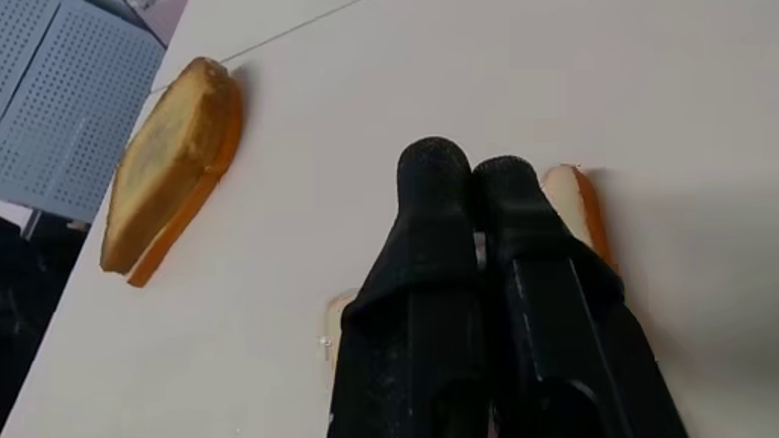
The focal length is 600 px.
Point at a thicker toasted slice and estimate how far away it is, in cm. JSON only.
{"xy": [181, 150], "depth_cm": 35.8}
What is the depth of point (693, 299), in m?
0.133
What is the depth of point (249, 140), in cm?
36.4
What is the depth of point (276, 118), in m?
0.346
